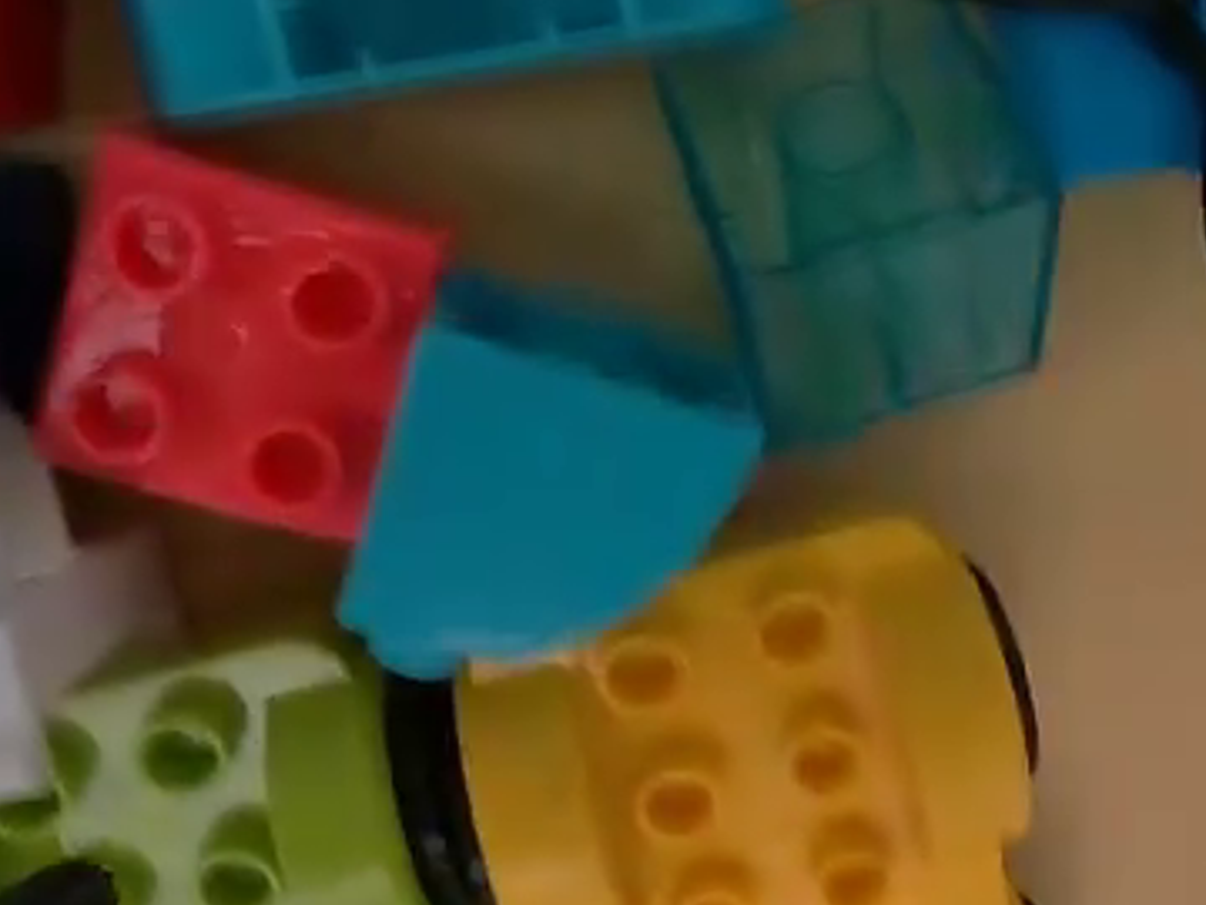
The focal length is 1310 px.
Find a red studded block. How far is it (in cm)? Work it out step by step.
Position in the image: (246, 316)
Edge pixels: (180, 497), (276, 186)
Apparent size = sqrt((276 - 180)**2 + (497 - 186)**2) = 325 px
Actual size ~ 3.2 cm
Depth = focal length * actual size / apparent size = 1310 * 3.2 / 325 = 12.9 cm
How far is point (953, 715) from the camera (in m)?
0.14
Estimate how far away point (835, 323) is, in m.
0.13
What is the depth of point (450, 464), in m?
0.12
